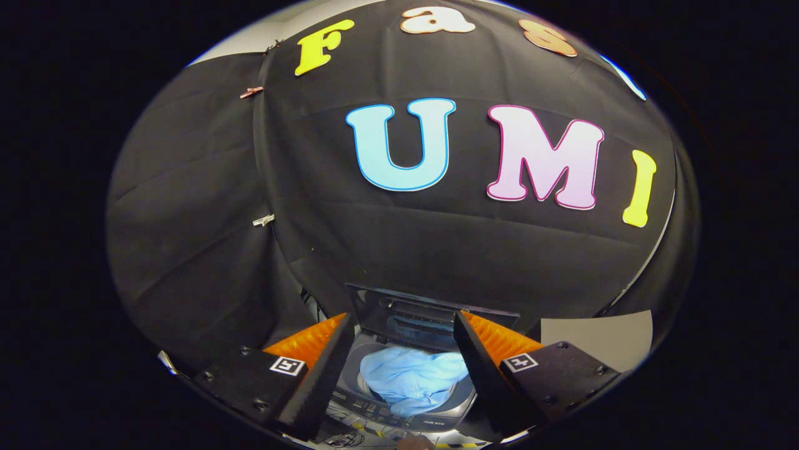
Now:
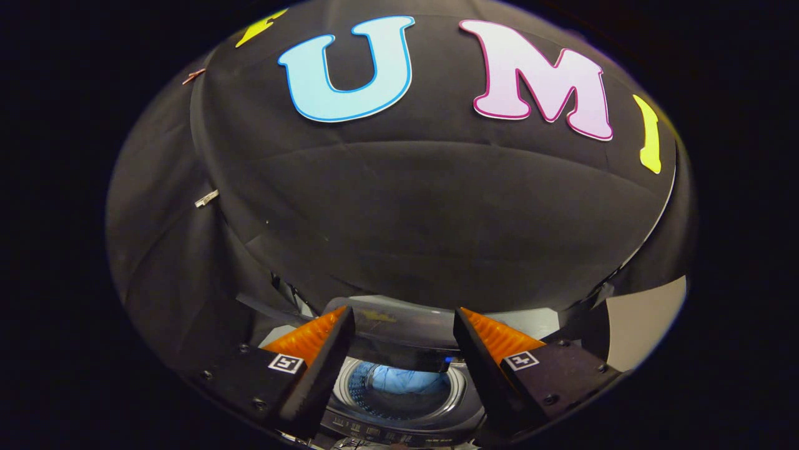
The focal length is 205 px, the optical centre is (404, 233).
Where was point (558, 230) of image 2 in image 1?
[543, 278]
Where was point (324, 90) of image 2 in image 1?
[384, 162]
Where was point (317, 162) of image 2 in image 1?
[371, 215]
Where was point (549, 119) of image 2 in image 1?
[540, 198]
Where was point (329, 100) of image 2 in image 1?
[388, 172]
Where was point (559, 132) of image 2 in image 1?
[547, 207]
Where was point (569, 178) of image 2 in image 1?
[553, 241]
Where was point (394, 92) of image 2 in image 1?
[435, 175]
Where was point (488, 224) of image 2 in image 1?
[489, 272]
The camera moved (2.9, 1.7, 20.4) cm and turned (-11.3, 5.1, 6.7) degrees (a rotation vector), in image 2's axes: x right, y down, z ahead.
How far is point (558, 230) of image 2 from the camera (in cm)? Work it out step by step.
Same point in image 1: (543, 278)
Lens distortion: too large to triangulate
Depth ~ 44.5 cm
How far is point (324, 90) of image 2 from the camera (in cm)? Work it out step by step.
Same point in image 1: (384, 162)
Lens distortion: too large to triangulate
Depth ~ 30.6 cm
